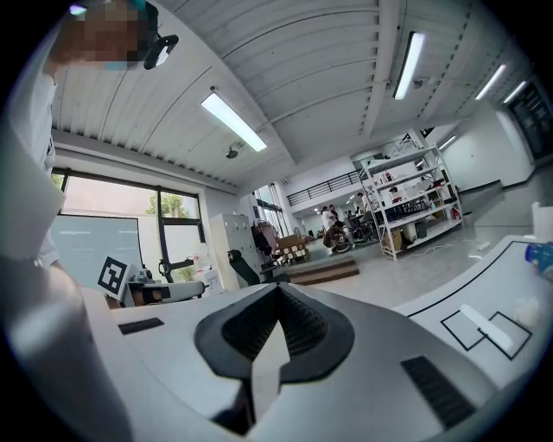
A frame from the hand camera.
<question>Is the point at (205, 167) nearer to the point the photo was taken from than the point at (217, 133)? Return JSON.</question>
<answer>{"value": false}</answer>
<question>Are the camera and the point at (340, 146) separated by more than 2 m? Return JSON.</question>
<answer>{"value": true}</answer>
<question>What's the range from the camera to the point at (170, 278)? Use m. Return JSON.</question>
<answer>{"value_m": 1.09}</answer>
